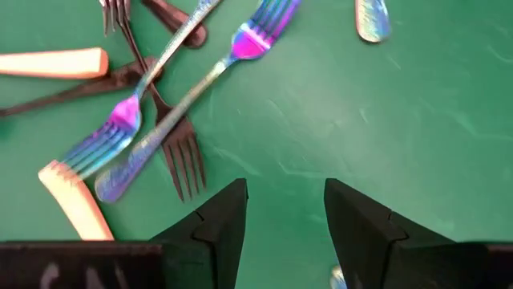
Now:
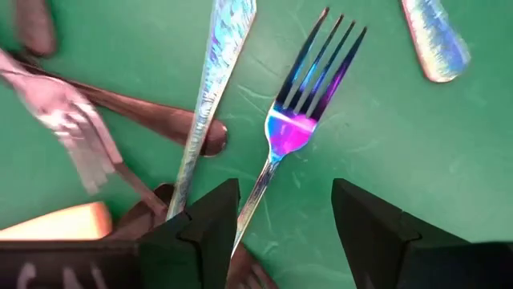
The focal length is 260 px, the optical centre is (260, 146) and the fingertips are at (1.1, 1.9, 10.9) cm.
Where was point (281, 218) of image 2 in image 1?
[221, 110]
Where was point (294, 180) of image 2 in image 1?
[239, 82]
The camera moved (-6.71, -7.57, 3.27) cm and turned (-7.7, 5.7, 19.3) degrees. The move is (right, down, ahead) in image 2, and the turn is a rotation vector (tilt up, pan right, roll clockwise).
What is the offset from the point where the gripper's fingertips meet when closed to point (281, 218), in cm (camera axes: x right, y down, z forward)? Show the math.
Same point in image 1: (221, 110)
Lens distortion: small
With the camera's turn undone = (221, 110) rotated by (7.7, -5.7, -19.3) degrees = (177, 93)
Disparity in y = 93 - 218 = -125 px
Pixels from centre = 93 - 146 = -53 px
Depth = (focal length * move down - pixels from centre * move ahead) / disparity = (260 * (-7.57) - (-53) * 3.27) / (-125) = (-1968.2 - (-173.31)) / (-125) = -1794.89 / (-125) = 14.4 cm
Right of the camera = (x - centre x) * depth / focal length = (281 - 260) * 14.4 / 260 = 1.2 cm
Down from the camera = (y - centre y) * depth / focal length = (218 - 146) * 14.4 / 260 = 4.0 cm
From the fingertips = (right, down, depth) - fingertips = (1.2, 4.0, 14.4) - (1.1, 1.9, 10.9) = (0.1, 2.1, 3.5) cm
If I closed now, would that point be between the fingertips? no
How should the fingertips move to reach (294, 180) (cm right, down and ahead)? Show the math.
Same point in image 1: (239, 82)
Lens distortion: small
With the camera's turn undone = (239, 82) rotated by (7.7, -5.7, -19.3) degrees = (184, 58)
Disparity in y = 58 - 180 = -122 px
Pixels from centre = 58 - 146 = -88 px
Depth = (focal length * move down - pixels from centre * move ahead) / disparity = (260 * (-7.57) - (-88) * 3.27) / (-122) = (-1968.2 - (-287.76)) / (-122) = -1680.44 / (-122) = 13.8 cm
Right of the camera = (x - centre x) * depth / focal length = (294 - 260) * 13.8 / 260 = 1.8 cm
Down from the camera = (y - centre y) * depth / focal length = (180 - 146) * 13.8 / 260 = 1.8 cm
From the fingertips = (right, down, depth) - fingertips = (1.8, 1.8, 13.8) - (1.1, 1.9, 10.9) = (0.7, -0.1, 2.9) cm
If I closed now, would that point be between the fingertips? no
